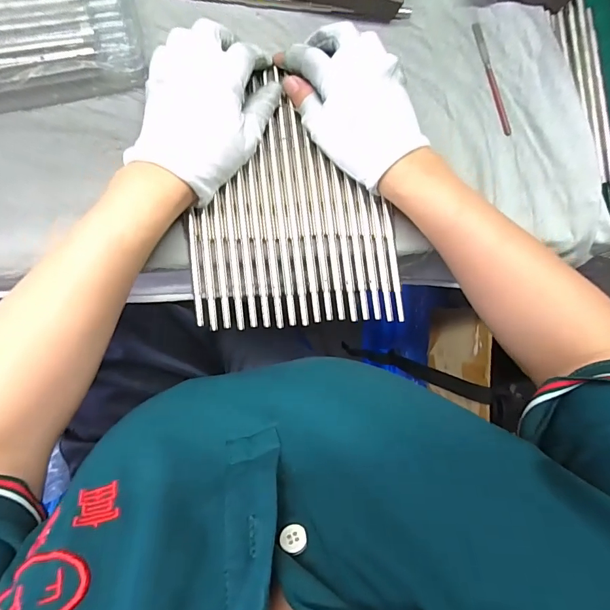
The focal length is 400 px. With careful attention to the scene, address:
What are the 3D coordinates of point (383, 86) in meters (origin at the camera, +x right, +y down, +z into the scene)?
(0.060, -0.166, 0.307)

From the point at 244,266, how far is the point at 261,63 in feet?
0.53

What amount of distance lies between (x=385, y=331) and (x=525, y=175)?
196 millimetres

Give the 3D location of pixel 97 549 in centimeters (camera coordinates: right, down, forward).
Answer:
(-8.2, 9.6, 15.9)

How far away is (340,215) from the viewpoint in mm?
332

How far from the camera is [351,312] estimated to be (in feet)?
1.07

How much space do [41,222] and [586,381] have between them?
38.5 cm

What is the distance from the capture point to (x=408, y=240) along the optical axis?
1.128 feet

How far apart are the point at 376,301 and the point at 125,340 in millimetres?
220

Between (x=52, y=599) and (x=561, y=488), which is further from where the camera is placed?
(x=561, y=488)

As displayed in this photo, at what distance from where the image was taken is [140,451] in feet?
0.63

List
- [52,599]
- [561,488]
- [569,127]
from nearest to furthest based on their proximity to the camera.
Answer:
[52,599]
[561,488]
[569,127]

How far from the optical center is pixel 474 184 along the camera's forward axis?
1.159 feet

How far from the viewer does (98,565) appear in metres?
0.15

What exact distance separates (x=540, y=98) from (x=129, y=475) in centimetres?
43.3

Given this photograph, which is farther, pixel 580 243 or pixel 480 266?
pixel 580 243

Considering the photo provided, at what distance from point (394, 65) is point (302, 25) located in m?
0.10

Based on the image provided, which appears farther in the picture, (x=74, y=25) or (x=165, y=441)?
(x=74, y=25)

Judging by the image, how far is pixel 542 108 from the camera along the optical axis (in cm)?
36.3

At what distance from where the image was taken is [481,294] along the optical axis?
31.1cm

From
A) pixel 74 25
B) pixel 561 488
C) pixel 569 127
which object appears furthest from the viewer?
pixel 569 127

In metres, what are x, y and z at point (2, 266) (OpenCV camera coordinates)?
(-0.217, -0.028, 0.289)

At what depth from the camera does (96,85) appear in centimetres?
30.8
